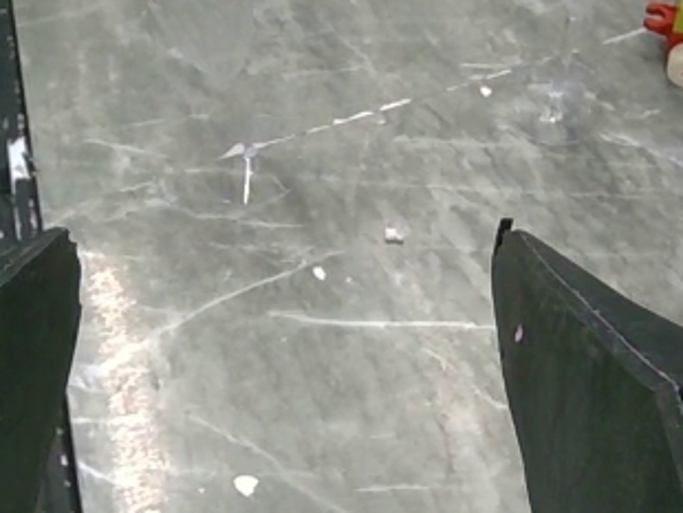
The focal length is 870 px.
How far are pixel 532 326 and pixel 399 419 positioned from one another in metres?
0.28

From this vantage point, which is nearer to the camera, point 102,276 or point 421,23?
point 102,276

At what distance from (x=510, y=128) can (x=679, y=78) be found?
0.10m

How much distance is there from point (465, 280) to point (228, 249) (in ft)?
0.40

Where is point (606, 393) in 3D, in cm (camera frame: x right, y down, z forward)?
(2.8, 1.4, 9.5)

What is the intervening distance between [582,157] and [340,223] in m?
0.13

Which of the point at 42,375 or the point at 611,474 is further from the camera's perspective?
the point at 42,375

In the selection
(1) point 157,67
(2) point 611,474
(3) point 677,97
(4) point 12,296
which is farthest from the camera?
(1) point 157,67

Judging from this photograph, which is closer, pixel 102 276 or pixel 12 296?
pixel 12 296

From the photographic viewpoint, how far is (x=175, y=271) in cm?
44.5

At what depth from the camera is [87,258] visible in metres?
0.45

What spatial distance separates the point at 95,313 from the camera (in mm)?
438

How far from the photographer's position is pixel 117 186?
0.47m

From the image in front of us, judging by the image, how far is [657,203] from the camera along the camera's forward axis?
444 millimetres

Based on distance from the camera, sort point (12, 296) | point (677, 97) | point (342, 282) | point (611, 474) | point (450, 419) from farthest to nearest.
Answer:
point (677, 97)
point (342, 282)
point (450, 419)
point (12, 296)
point (611, 474)

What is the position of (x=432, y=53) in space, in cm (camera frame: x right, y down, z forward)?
(5.3, -11.8, 49.6)

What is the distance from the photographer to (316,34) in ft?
1.67

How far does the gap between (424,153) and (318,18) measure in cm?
11.6

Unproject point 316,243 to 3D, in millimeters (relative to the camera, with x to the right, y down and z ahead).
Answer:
(-13, -8, 447)

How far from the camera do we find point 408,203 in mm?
453

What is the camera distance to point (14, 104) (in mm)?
500

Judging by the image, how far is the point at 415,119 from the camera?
47.6 cm

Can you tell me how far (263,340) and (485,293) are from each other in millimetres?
110
